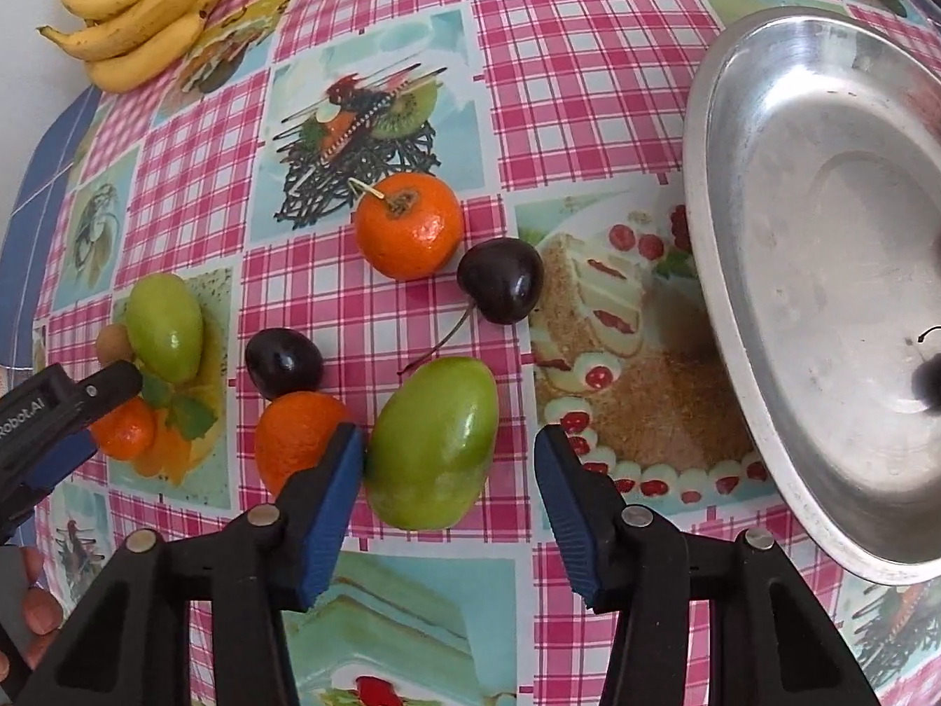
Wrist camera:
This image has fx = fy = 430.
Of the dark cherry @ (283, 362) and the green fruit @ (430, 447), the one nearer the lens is the green fruit.
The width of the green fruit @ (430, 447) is 1.4 inches.
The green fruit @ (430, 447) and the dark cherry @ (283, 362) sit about 2.6 inches from each other.
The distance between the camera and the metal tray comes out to 4.8 inches.
